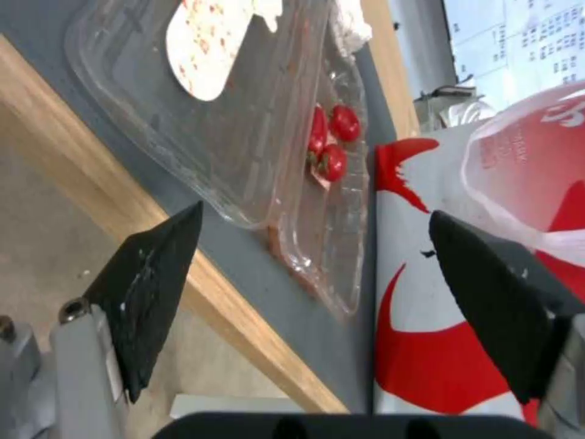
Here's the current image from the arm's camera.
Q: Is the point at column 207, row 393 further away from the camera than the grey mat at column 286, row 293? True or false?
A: True
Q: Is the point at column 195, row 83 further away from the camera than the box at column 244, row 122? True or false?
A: False
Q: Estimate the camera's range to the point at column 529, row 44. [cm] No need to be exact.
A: Approx. 232 centimetres
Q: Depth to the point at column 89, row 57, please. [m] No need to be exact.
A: Approx. 0.11 metres
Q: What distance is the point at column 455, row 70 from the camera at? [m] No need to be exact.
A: Approx. 2.61 metres
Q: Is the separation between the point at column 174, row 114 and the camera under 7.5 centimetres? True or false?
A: False
